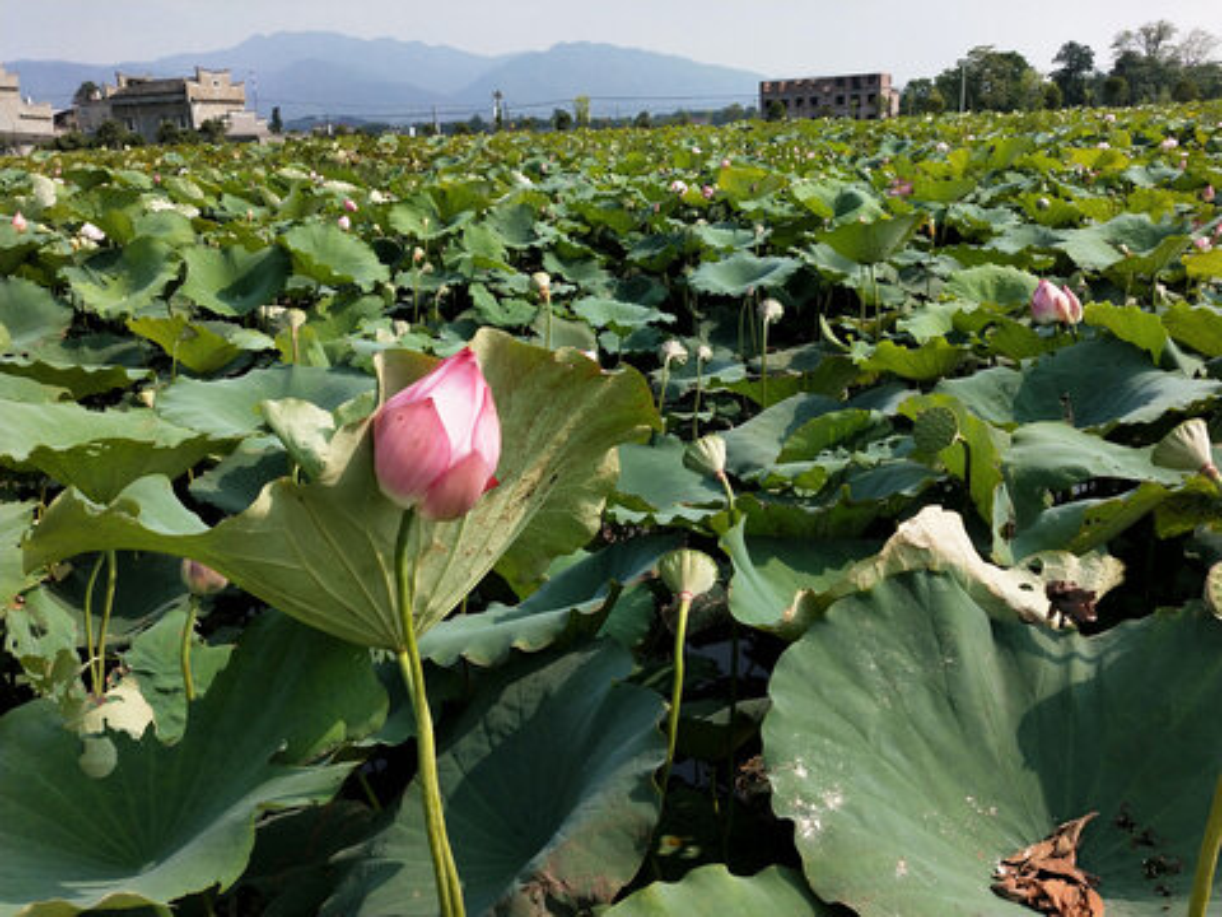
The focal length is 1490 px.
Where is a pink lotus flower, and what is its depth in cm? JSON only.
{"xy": [439, 441], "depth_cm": 102.7}
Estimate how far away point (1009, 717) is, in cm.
128.6
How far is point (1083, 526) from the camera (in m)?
1.512
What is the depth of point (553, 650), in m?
1.501
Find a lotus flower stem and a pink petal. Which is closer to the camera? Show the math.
Lotus flower stem: pixel (675, 689), depth: about 129.6 cm
Pink petal: pixel (408, 452), depth: about 102.7 cm
Compare the depths: 102.7 < 129.6
Closer: pink petal
